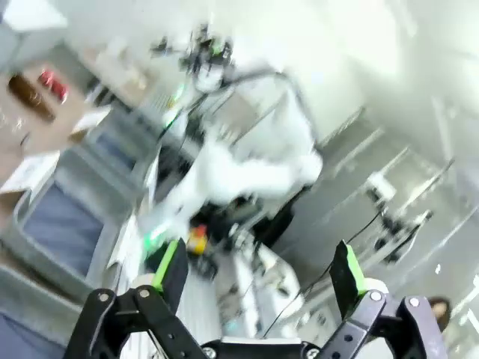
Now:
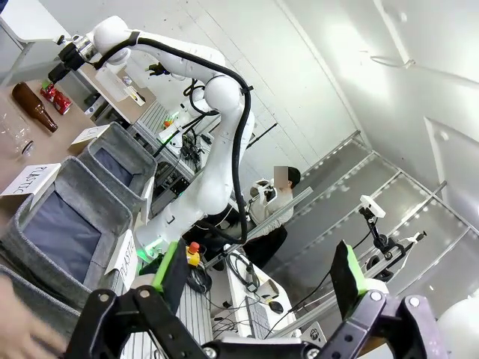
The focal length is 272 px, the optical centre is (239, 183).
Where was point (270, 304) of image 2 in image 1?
[277, 288]
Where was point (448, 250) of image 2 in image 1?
[455, 231]
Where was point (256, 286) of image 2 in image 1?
[262, 272]
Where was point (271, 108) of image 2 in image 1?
[275, 84]
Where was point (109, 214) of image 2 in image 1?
[110, 204]
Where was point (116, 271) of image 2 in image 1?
[118, 264]
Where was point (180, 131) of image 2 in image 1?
[183, 113]
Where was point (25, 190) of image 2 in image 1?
[23, 185]
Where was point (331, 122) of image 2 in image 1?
[337, 99]
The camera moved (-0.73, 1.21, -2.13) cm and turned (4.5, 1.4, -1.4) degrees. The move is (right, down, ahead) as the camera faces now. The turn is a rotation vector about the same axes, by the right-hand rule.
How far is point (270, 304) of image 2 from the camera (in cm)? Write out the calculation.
Match in image 1: (277, 288)
Lens distortion: too large to triangulate
Estimated depth ≈ 128.8 cm
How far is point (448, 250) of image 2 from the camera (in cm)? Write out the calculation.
Match in image 1: (455, 231)
Lens distortion: too large to triangulate
Estimated depth ≈ 221.0 cm
